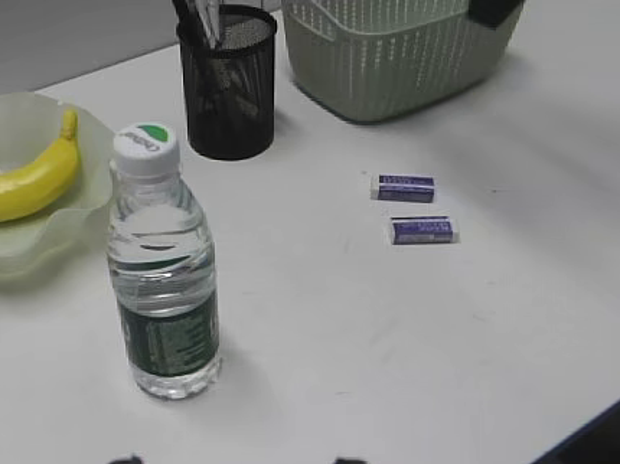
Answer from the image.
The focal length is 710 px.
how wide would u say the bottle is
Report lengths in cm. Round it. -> Roughly 5 centimeters.
